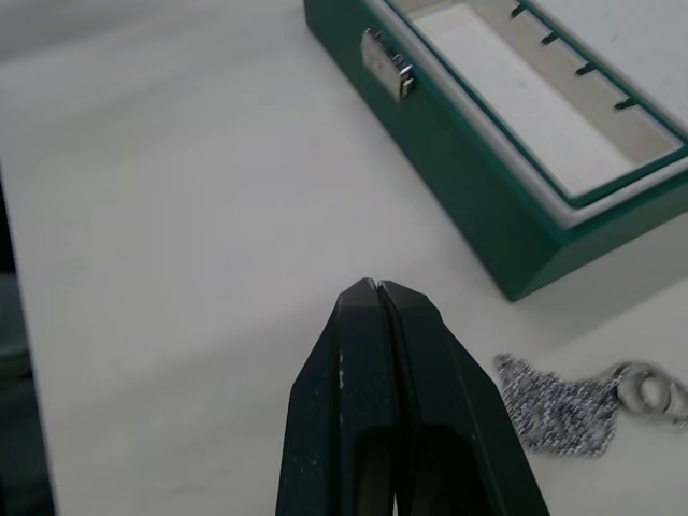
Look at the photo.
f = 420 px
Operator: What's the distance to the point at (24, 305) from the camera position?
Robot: The photo places the point at (24, 305) at a depth of 7.4 inches.
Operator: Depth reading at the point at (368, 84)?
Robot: Measured from the camera, the point at (368, 84) is 8.6 inches away.
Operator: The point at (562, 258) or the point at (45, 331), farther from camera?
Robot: Looking at the point at (562, 258) and the point at (45, 331), the one further back is the point at (45, 331).
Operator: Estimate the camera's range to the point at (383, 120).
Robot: Along the camera's viewing axis, the point at (383, 120) is 8.7 inches out.
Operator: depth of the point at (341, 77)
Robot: The z-distance from the camera to the point at (341, 77) is 9.6 inches.
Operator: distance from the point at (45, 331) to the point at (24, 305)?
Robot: The estimated distance from the point at (24, 305) to the point at (45, 331) is 0.8 inches.
